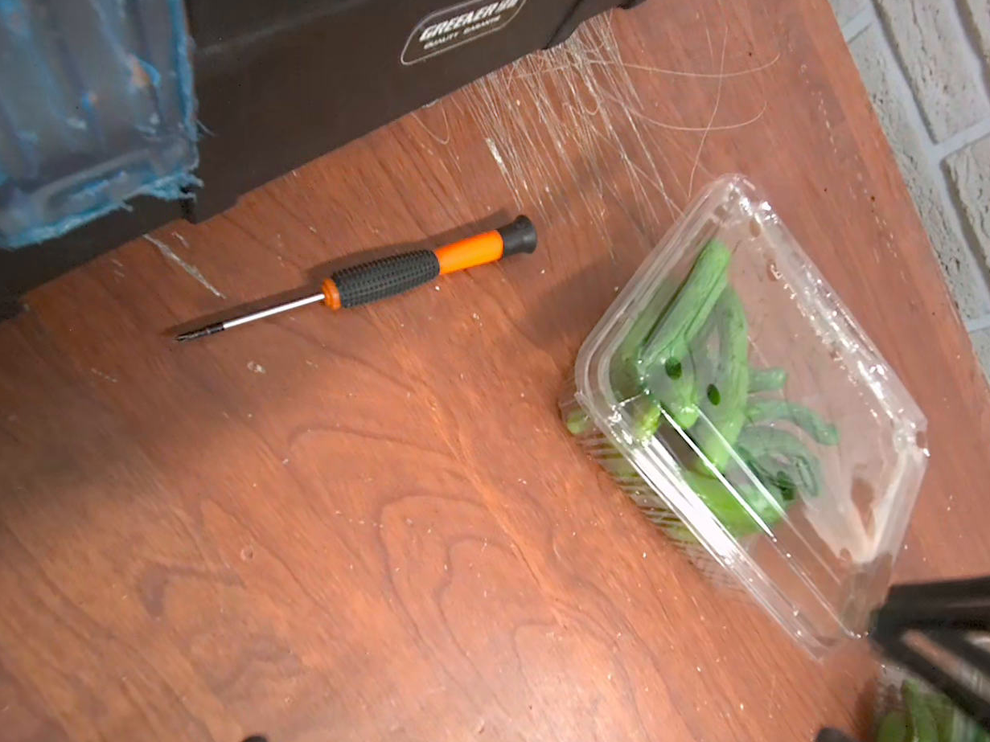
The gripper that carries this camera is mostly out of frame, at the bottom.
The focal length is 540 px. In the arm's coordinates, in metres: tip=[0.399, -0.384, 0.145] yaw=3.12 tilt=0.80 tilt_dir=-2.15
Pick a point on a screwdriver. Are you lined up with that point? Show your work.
Screwdriver: at (362, 284)
Going straight down, the gripper lands at: (391, 636)
Error right in the picture ~ -0.020 m
Error up in the picture ~ 0.123 m
Picture right, in the arm's axes = (cos(yaw), sin(yaw)) = (cos(3.12), sin(3.12)) = (-1.000, 0.022)
Picture up, in the arm's axes = (-sin(yaw), cos(yaw)) = (-0.022, -1.000)
Move = error right * picture right + error up * picture up = -0.020 * (-1.000, 0.022) + 0.123 * (-0.022, -1.000) = (0.017, -0.123) m
Goal = tip + move = (0.399, -0.384) + (0.017, -0.123) = (0.416, -0.507) m
Length of the move = sqrt(0.017**2 + (-0.123)**2) = 0.124 m
Lined up (within 0.02 m)? 0.124 >= 0.02, so no
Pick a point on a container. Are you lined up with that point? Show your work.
Container: at (753, 425)
Going straight down, the gripper lands at: (391, 636)
Error right in the picture ~ 0.165 m
Error up in the picture ~ 0.086 m
Picture right, in the arm's axes = (cos(yaw), sin(yaw)) = (cos(3.12), sin(3.12)) = (-1.000, 0.022)
Picture up, in the arm's axes = (-sin(yaw), cos(yaw)) = (-0.022, -1.000)
Move = error right * picture right + error up * picture up = 0.165 * (-1.000, 0.022) + 0.086 * (-0.022, -1.000) = (-0.167, -0.082) m
Goal = tip + move = (0.399, -0.384) + (-0.167, -0.082) = (0.232, -0.466) m
Length of the move = sqrt((-0.167)**2 + (-0.082)**2) = 0.186 m
Lined up (within 0.02 m)? 0.186 >= 0.02, so no
